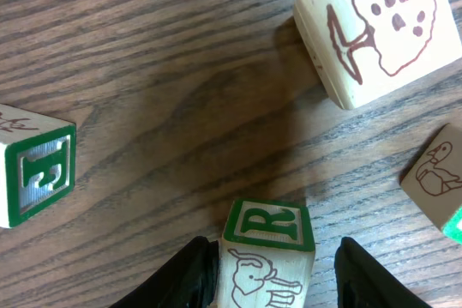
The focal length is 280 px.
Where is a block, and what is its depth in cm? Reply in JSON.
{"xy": [33, 136], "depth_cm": 8.8}
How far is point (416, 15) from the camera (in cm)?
6.3
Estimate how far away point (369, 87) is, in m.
0.069
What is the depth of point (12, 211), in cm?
8.8
